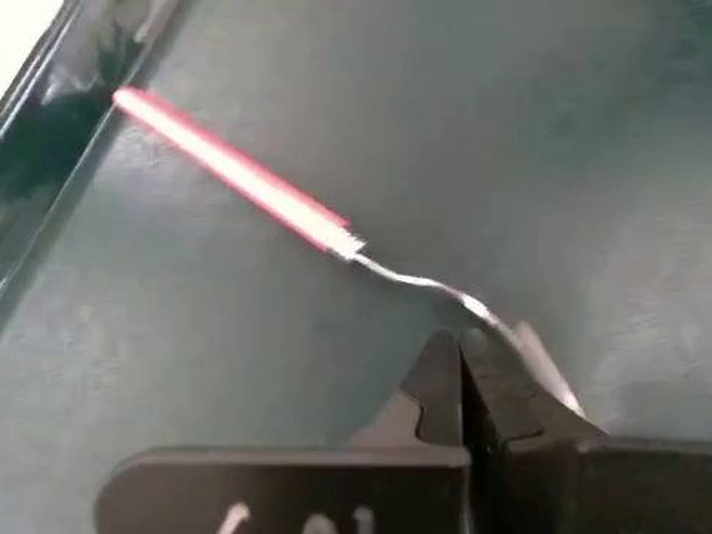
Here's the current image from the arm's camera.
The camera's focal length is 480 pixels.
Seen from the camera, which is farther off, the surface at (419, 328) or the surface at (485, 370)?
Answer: The surface at (419, 328)
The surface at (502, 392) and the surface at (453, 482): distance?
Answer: 4.0 centimetres
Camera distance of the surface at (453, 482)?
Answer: 3.5 centimetres
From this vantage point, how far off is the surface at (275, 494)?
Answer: 3.6 centimetres
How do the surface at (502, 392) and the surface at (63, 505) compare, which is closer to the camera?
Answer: The surface at (502, 392)
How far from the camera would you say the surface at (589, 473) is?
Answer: 3.8 centimetres
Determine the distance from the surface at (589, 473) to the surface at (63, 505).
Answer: 15.8 centimetres
